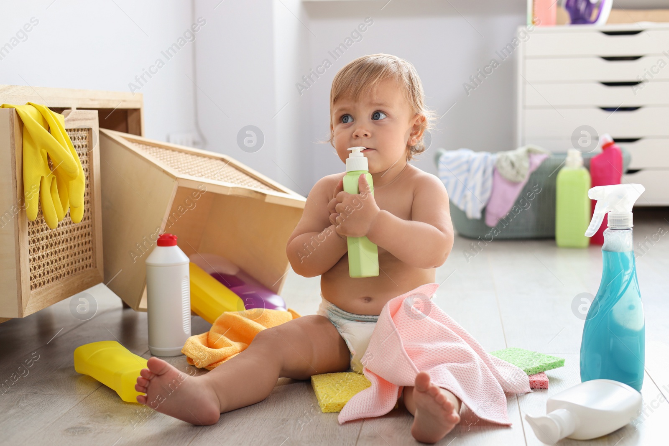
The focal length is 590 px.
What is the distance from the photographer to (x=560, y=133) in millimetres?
2441

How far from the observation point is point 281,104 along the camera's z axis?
2.36m

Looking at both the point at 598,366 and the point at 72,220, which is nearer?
the point at 598,366

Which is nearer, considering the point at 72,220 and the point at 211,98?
the point at 72,220

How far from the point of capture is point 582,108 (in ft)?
7.93

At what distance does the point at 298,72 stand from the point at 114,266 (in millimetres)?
1758

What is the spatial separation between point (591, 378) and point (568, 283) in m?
0.72

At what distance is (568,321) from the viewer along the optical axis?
1.14 meters

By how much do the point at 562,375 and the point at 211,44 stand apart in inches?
73.6

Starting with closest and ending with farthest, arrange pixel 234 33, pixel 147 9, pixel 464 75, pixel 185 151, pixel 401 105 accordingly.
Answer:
pixel 401 105 → pixel 185 151 → pixel 147 9 → pixel 234 33 → pixel 464 75

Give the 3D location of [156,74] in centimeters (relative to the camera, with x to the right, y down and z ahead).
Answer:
(-59, -49, 194)

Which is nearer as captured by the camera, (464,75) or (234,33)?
(234,33)

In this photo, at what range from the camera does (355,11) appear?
9.41 ft

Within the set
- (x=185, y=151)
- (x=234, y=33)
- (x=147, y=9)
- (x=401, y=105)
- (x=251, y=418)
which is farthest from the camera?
(x=234, y=33)

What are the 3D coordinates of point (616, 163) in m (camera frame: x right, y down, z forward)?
(0.97, -0.20, 2.01)

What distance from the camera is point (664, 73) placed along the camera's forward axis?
2.34 meters

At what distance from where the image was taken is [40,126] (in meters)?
0.84

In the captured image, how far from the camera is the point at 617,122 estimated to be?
2.40 metres

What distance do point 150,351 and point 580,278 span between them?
3.52 feet

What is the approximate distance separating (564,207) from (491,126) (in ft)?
3.26

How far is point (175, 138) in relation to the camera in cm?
211

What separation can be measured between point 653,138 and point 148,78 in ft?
6.48

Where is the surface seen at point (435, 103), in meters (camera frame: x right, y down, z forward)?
(0.50, -0.59, 2.91)
